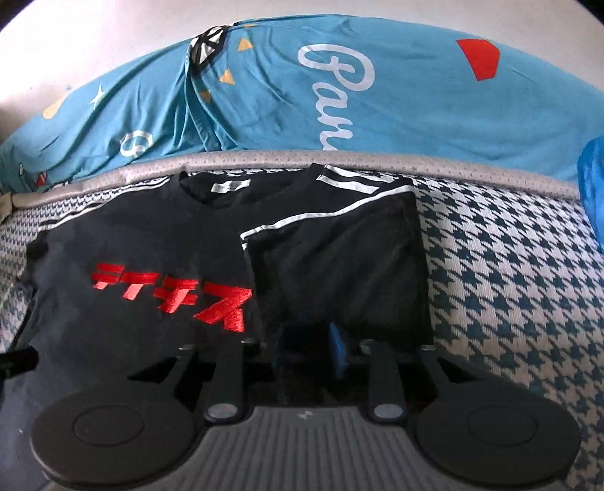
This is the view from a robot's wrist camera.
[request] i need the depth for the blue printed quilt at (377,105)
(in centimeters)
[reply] About 26.9 centimeters.
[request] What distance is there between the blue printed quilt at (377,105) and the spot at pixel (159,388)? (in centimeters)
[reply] About 31.4 centimeters.
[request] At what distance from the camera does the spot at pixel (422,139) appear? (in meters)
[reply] About 0.277 meters.
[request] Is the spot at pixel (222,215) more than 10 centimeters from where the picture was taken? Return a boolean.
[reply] True
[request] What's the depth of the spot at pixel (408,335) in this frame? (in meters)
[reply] About 0.154 meters.
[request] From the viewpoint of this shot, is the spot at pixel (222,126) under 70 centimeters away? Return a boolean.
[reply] True
